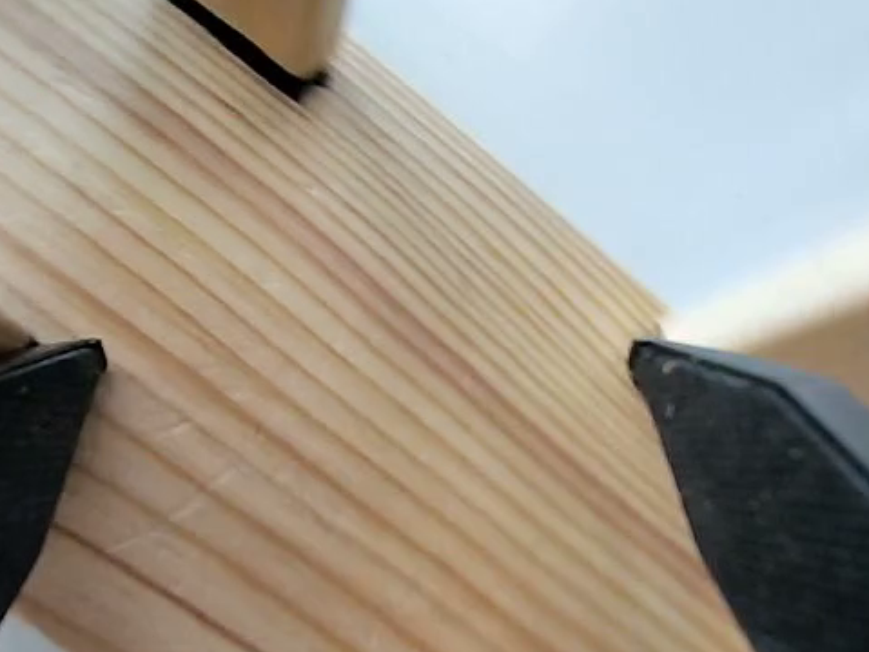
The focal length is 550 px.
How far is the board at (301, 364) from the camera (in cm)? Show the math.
Actual size ≈ 14.1 cm
Edges: (62, 644), (484, 152)
Size in pixels = sqrt((484 - 62)^2 + (644 - 152)^2) = 648 px
Distance from the camera = focal length * actual size / size in pixels = 550 * 14.1 / 648 = 12.0 cm
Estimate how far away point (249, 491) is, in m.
0.100
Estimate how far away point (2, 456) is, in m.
0.071
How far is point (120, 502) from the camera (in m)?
0.094
